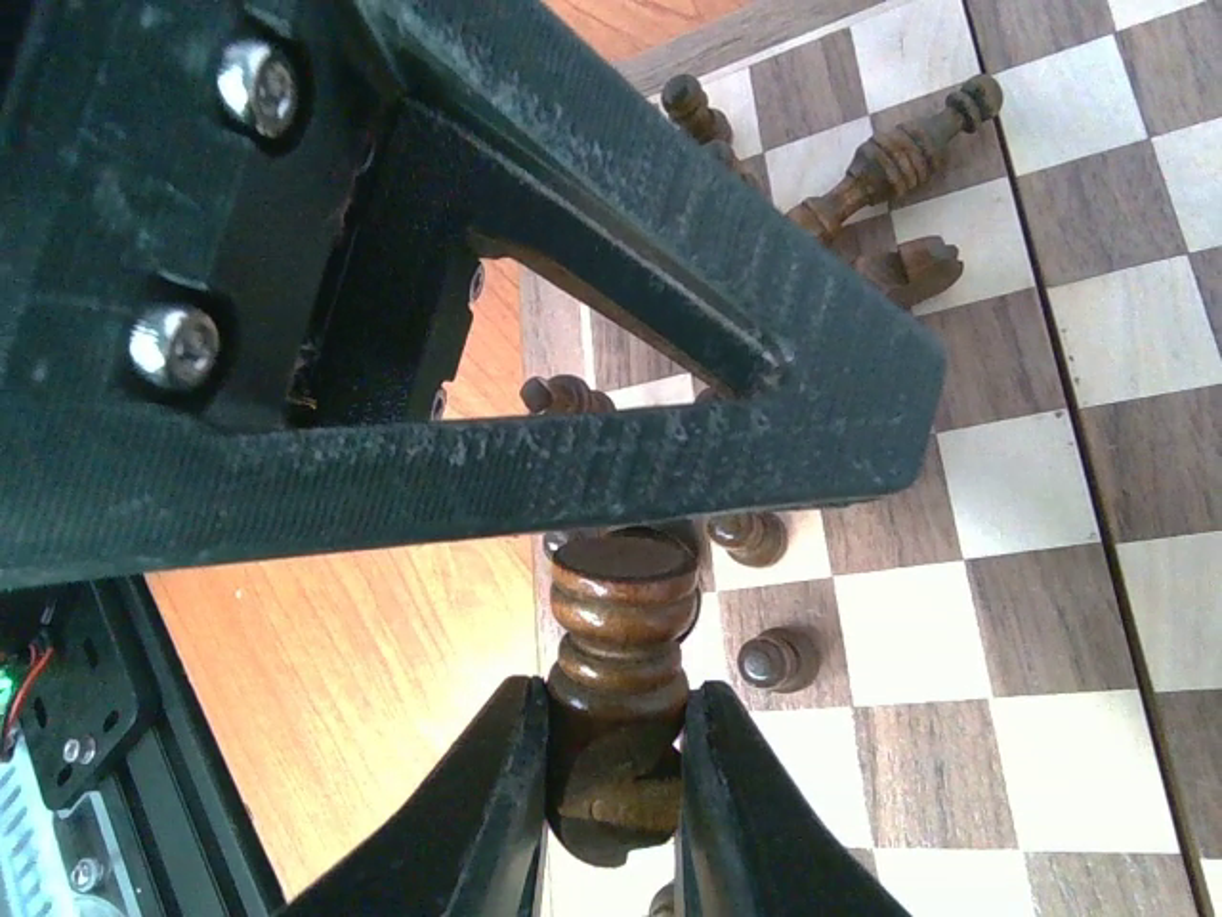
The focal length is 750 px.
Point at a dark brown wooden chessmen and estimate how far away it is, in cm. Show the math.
Position in the image: (898, 161)
Edge pixels: (883, 132), (916, 186)
Size in pixels = √((916 - 883)² + (186 - 132)²) = 63 px
Real size ≈ 1.6 cm
Distance = focal length · real size / size in pixels = 750 · 1.6 / 63 = 19.0 cm
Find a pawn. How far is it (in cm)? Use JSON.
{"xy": [753, 539], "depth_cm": 17.5}
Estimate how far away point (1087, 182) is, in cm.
17.7
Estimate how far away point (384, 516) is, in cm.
6.0
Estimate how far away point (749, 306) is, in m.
0.07
